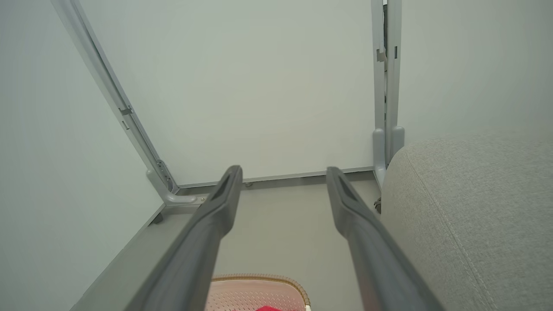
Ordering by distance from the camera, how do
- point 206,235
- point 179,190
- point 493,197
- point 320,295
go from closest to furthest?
point 206,235 → point 493,197 → point 320,295 → point 179,190

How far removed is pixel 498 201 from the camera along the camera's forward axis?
0.841ft

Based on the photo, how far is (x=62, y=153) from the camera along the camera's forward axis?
60.1 centimetres

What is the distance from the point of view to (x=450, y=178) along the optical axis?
0.322 metres

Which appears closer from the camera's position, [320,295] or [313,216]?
[320,295]

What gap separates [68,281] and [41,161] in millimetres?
349

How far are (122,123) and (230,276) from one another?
69.8 cm

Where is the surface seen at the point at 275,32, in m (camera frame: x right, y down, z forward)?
(0.001, -0.387, 0.662)

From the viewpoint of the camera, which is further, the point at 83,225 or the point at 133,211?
the point at 133,211

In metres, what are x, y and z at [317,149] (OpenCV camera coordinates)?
(0.167, -0.022, 0.834)

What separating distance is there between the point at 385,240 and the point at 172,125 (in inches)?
38.06

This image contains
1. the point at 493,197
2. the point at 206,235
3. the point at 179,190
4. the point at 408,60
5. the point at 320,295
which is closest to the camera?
the point at 206,235

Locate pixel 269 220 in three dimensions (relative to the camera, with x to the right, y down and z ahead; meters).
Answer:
(-0.023, 0.251, 0.815)

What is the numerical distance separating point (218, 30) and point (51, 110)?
545 mm

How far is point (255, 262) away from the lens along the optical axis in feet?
2.206

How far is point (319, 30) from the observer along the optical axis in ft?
2.099

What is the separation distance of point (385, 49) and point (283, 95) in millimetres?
347

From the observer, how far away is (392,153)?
0.766 m

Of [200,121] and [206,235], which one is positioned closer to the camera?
[206,235]

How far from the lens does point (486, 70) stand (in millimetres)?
598

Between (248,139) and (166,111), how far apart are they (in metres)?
0.356

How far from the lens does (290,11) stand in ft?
2.063

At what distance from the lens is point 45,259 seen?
21.02 inches
